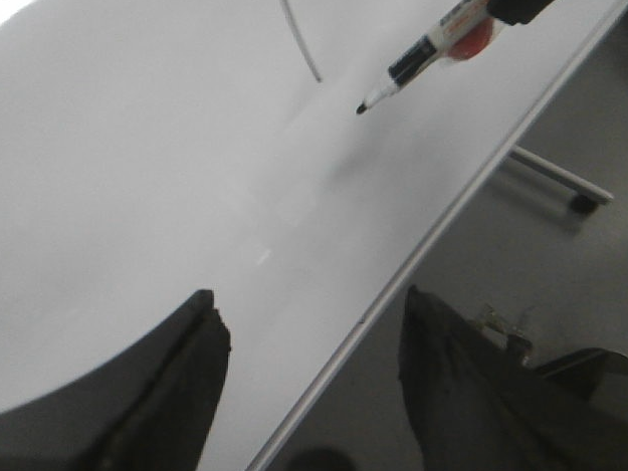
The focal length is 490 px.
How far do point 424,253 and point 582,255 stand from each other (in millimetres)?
858

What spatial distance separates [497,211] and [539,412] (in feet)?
4.038

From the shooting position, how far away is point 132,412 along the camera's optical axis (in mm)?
71

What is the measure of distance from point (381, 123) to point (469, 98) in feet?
0.361

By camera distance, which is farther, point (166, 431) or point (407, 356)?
point (407, 356)

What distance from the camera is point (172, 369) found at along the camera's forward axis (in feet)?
0.283

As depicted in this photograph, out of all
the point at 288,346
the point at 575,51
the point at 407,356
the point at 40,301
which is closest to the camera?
the point at 407,356

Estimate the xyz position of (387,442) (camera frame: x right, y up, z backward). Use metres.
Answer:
(0.152, -0.427, -1.047)

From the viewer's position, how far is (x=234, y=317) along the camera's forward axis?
1.224 ft

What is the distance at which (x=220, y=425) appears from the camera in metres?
0.390

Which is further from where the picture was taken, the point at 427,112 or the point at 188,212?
the point at 427,112

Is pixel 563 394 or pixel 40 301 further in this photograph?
pixel 40 301

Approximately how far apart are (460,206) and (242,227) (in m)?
0.234

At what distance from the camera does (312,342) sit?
0.425 metres

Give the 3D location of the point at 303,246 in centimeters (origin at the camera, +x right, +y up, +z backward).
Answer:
(-0.8, -0.9, -39.4)

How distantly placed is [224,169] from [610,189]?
1158 mm

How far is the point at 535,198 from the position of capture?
4.017 ft

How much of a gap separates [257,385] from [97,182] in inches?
8.01

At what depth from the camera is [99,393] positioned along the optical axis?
75mm

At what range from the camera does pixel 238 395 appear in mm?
394

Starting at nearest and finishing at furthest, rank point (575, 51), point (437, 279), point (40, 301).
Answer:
1. point (40, 301)
2. point (575, 51)
3. point (437, 279)

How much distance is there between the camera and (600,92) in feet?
4.287

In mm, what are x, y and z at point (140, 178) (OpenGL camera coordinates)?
(-108, 36, -308)
